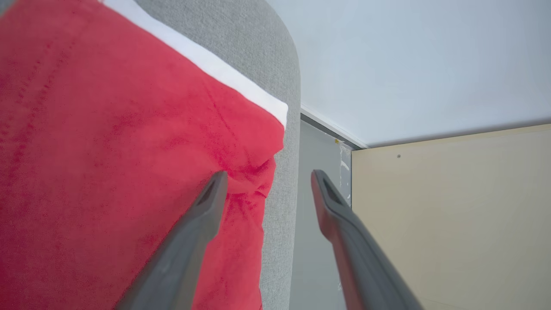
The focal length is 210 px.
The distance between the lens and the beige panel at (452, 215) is 68.0 centimeters.
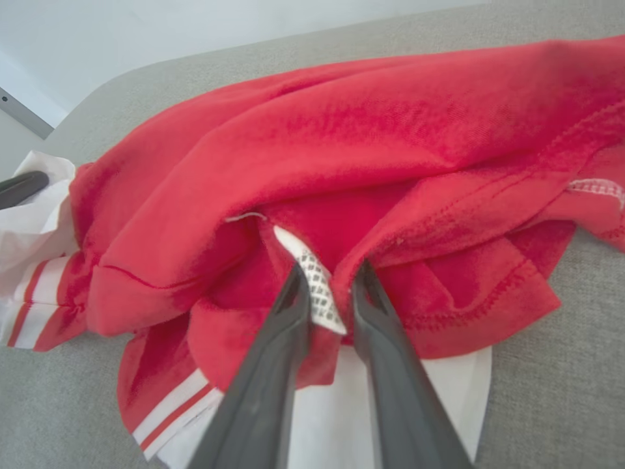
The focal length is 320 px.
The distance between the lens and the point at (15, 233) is 16.1 centimeters.
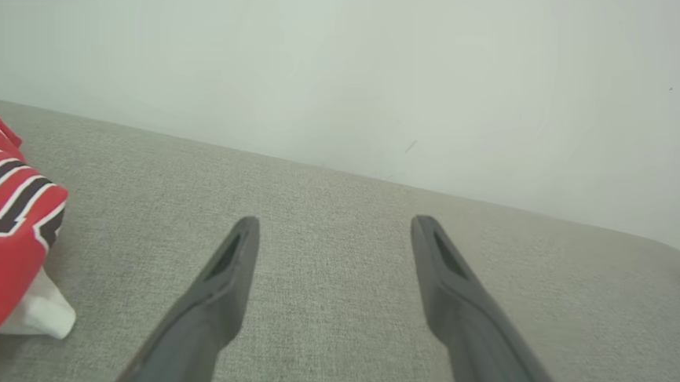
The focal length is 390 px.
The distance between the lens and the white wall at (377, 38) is 51.1 centimeters.
